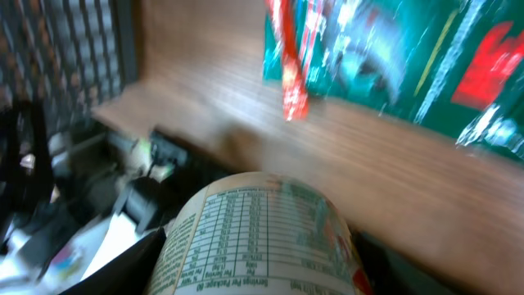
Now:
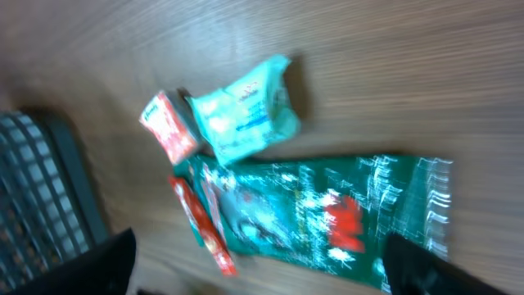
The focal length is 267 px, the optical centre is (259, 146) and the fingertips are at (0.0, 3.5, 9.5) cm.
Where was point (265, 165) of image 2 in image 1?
out of view
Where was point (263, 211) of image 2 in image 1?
[386, 38]
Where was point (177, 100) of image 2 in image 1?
out of view
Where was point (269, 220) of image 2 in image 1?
[389, 51]
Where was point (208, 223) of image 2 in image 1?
[294, 49]
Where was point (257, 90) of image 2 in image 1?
out of view
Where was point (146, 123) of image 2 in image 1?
out of view
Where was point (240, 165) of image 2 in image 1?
out of view
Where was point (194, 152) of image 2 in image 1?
out of view
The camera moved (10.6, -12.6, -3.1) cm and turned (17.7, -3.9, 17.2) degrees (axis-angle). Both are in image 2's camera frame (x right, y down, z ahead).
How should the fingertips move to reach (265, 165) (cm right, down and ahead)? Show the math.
In image 1: out of view, so can't triangulate
Depth ≈ 27.8 cm
Right of the camera = (x - centre x) · depth / focal length = (265 - 259) · 27.8 / 267 = 0.6 cm
Down from the camera = (y - centre y) · depth / focal length = (165 - 146) · 27.8 / 267 = 2.0 cm
Offset = (right, down, depth) - fingertips = (0.6, 2.0, 27.8) - (0.0, 3.5, 9.5) = (0.6, -1.5, 18.3) cm
Would closing now pinch that exact spot? no
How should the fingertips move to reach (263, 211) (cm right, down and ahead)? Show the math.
In image 1: (386, 38)
Lens distortion: small
With the camera's turn undone = (386, 38) rotated by (-17.7, 3.9, -17.2) degrees = (372, 91)
Shift in y = 91 - 211 = -120 px
Pixels from centre = 91 - 146 = -55 px
Depth = (focal length · move down - pixels from centre · move ahead) / shift = (267 · (-12.6) - (-55) · (-3.1)) / (-120) = (-3364.2 - 170.5) / (-120) = -3534.7 / (-120) = 29.5 cm
Right of the camera = (x - centre x) · depth / focal length = (263 - 259) · 29.5 / 267 = 0.4 cm
Down from the camera = (y - centre y) · depth / focal length = (211 - 146) · 29.5 / 267 = 7.2 cm
Offset = (right, down, depth) - fingertips = (0.4, 7.2, 29.5) - (0.0, 3.5, 9.5) = (0.4, 3.7, 20.0) cm
Would closing now pinch that exact spot? no
